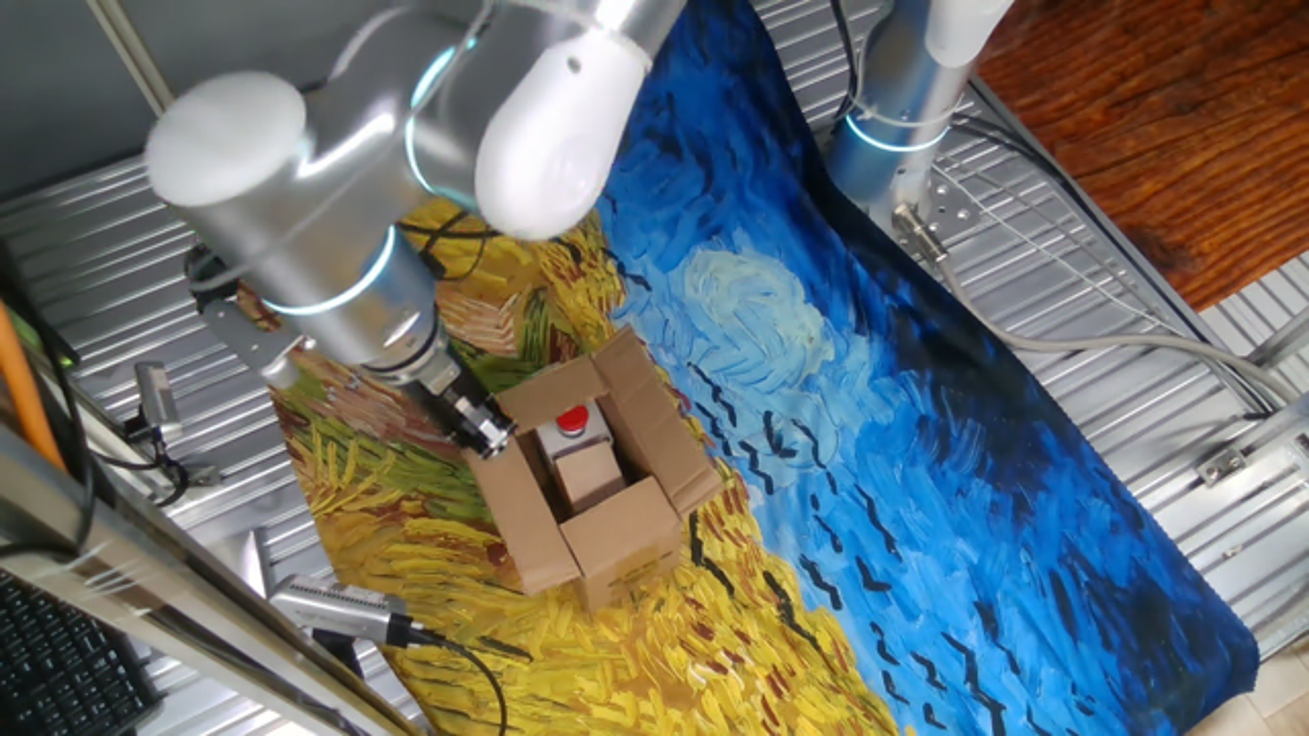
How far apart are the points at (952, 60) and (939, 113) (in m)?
0.083
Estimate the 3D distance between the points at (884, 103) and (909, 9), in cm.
12.2
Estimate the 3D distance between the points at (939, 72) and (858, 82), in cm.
10.2
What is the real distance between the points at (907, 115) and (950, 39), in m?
0.115
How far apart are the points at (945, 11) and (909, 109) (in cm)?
14.7
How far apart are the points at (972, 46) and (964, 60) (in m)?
0.019
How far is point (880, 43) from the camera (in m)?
0.990
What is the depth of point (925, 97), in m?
1.005
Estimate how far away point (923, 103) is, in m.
1.013
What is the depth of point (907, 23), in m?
0.940
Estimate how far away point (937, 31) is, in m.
0.915
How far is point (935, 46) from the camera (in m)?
0.937
